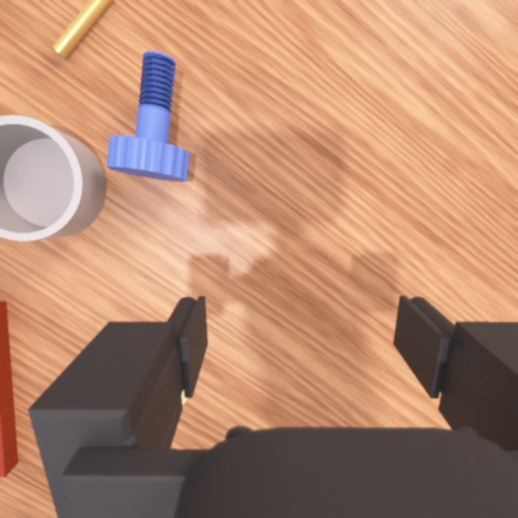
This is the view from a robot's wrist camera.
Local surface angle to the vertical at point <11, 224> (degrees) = 0
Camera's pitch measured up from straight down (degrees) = 8
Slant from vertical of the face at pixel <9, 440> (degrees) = 0
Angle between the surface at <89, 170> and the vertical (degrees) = 0
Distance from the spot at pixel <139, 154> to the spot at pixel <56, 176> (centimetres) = 6.6
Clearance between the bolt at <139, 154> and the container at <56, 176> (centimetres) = 1.0
